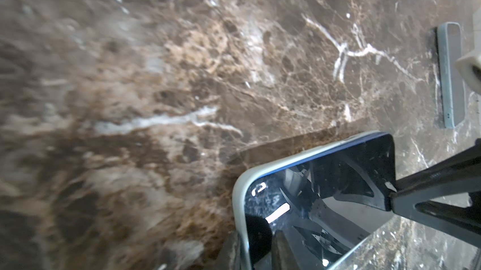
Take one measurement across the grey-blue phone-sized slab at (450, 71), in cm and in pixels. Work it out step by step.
Actual span ≈ 14.5 cm
Endpoints: (446, 22), (456, 124)
Span in the image = √((456 − 446)² + (124 − 22)²) = 102 px
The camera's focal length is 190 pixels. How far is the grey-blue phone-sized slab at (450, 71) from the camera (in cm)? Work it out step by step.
Depth = focal length × actual span ÷ span in the image = 190 × 14.5 ÷ 102 = 27.0 cm
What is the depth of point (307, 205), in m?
0.112
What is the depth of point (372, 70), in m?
0.180
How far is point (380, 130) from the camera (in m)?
0.186
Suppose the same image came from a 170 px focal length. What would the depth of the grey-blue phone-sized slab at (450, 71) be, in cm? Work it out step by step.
Depth = focal length × actual span ÷ span in the image = 170 × 14.5 ÷ 102 = 24.2 cm
